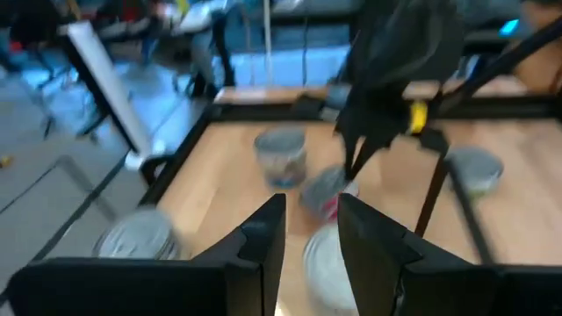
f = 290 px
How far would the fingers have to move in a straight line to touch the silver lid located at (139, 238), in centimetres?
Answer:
Around 27.3 centimetres.
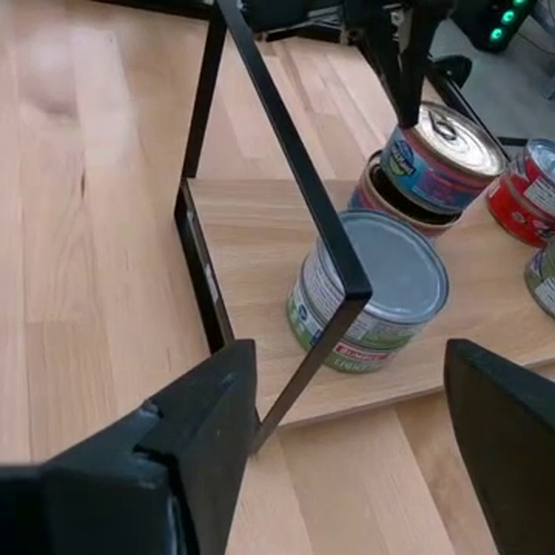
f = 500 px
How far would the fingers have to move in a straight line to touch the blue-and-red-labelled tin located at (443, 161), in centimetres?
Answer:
Around 26.2 centimetres.
